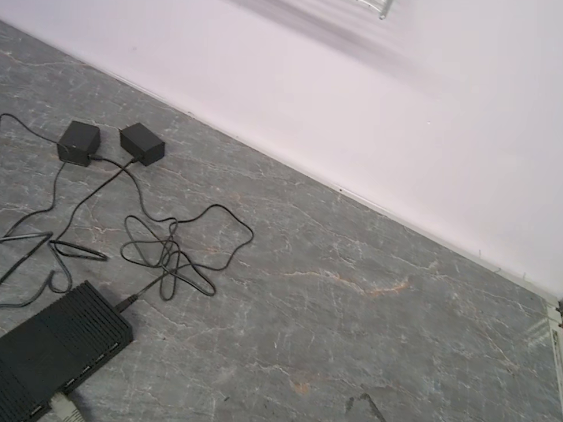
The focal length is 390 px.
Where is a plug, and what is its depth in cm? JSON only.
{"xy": [142, 142], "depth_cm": 51.5}
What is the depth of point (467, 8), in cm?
44.5
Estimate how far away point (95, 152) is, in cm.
50.7
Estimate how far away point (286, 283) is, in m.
0.472
